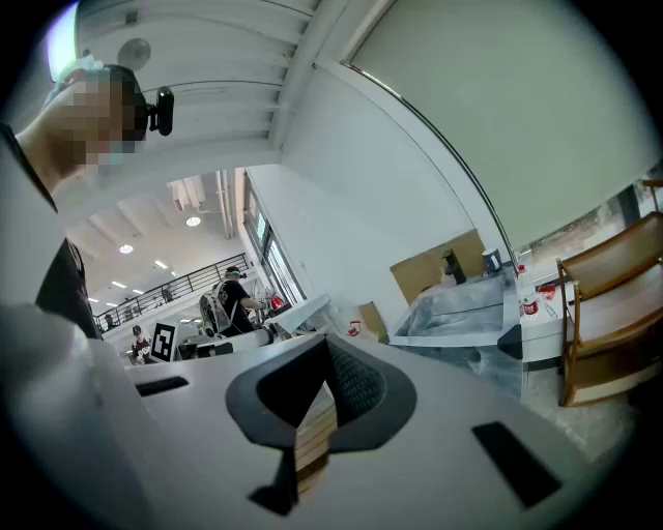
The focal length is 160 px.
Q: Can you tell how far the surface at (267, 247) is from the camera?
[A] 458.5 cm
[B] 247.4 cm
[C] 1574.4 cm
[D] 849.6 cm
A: A
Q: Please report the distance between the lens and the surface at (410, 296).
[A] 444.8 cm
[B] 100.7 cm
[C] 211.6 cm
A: B
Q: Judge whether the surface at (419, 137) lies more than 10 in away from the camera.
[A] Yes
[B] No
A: A
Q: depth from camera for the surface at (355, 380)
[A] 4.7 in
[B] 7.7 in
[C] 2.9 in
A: C
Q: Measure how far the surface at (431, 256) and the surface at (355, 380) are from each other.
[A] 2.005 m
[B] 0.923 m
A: B
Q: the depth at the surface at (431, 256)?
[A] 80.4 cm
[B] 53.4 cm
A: A
